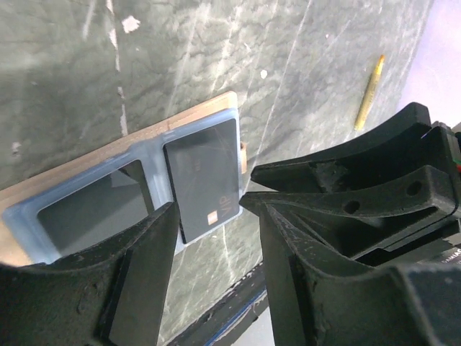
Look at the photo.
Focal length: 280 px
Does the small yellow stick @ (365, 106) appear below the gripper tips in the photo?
no
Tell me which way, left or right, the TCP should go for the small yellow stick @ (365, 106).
right
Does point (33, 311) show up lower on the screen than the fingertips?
yes
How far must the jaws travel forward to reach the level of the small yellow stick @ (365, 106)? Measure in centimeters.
roughly 25.8 centimeters
